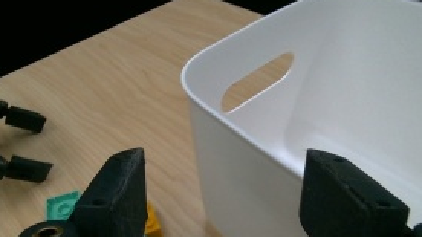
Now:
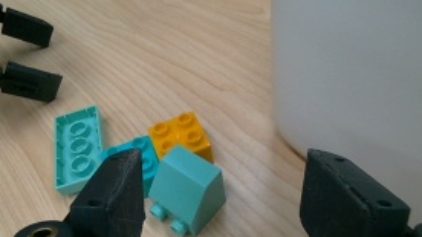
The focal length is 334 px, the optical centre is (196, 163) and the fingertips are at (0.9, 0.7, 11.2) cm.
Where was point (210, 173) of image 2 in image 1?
out of view
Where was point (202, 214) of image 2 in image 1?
out of view
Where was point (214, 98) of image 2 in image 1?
[167, 186]
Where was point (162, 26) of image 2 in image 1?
[133, 121]
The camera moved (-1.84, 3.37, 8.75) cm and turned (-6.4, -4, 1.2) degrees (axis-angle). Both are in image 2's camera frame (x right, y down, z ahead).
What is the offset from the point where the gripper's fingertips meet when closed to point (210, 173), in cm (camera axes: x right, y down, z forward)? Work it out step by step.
In image 1: out of view, so can't triangulate
Depth by eye ≈ 16.7 cm
Right of the camera = (x - centre x) × depth / focal length = (210 - 196) × 16.7 / 334 = 0.7 cm
Down from the camera = (y - centre y) × depth / focal length = (173 - 163) × 16.7 / 334 = 0.5 cm
Offset = (right, down, depth) - fingertips = (0.7, 0.5, 16.7) - (0.9, 0.7, 11.2) = (-0.2, -0.2, 5.5) cm
If I closed now, would that point be between the fingertips? no
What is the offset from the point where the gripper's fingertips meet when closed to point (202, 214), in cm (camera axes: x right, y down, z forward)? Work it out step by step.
In image 1: out of view, so can't triangulate
Depth by eye ≈ 17.5 cm
Right of the camera = (x - centre x) × depth / focal length = (202 - 196) × 17.5 / 334 = 0.3 cm
Down from the camera = (y - centre y) × depth / focal length = (214 - 163) × 17.5 / 334 = 2.7 cm
Offset = (right, down, depth) - fingertips = (0.3, 2.7, 17.5) - (0.9, 0.7, 11.2) = (-0.6, 2.0, 6.3) cm
If I closed now, would that point be between the fingertips? no
